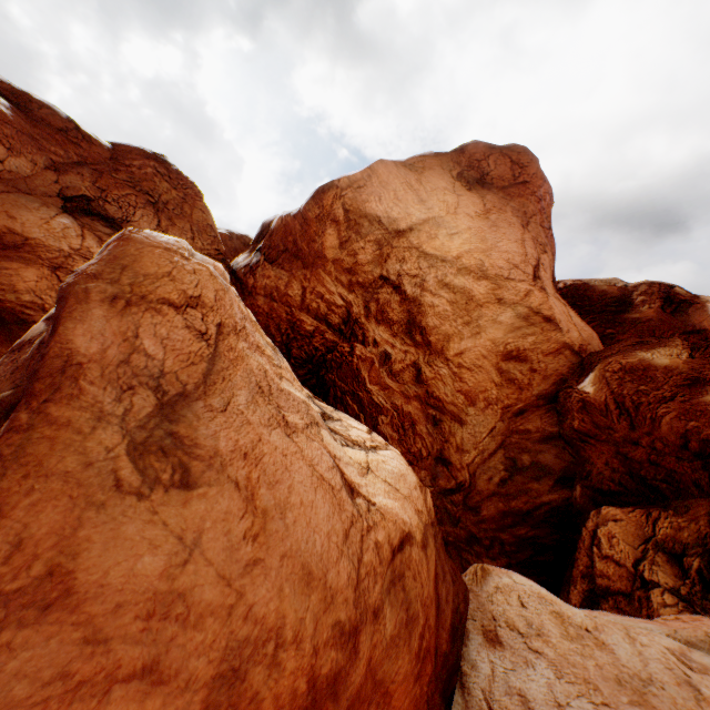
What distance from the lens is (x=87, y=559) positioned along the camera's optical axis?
10.2ft

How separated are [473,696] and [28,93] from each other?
102ft

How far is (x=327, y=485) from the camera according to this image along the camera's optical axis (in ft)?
18.0

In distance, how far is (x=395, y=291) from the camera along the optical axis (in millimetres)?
17062

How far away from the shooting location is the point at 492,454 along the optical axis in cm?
1590

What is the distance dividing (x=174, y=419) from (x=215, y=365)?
1.10 metres

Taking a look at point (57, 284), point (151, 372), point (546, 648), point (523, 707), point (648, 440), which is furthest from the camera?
point (648, 440)

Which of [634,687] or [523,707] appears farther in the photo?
[523,707]

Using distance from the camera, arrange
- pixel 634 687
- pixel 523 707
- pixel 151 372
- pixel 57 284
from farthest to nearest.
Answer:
1. pixel 57 284
2. pixel 523 707
3. pixel 634 687
4. pixel 151 372

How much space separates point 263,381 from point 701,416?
15519mm

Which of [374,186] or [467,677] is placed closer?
[467,677]

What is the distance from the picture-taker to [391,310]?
17.2 metres

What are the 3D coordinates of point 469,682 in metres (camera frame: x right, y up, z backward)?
(2.14, -6.10, -6.61)

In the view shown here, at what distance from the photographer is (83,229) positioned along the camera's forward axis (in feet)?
47.1

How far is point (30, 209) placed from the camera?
13.5m

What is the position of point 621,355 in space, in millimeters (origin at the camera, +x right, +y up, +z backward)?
(11068, -23, -14727)

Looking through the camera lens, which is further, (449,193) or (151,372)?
(449,193)

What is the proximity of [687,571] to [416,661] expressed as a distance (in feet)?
31.2

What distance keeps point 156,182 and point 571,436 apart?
26.4m

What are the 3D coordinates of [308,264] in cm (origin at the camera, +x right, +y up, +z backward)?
(-250, 491, -1927)

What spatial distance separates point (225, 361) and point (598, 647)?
26.0 ft

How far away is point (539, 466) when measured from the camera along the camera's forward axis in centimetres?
1585

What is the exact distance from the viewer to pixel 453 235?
16469mm
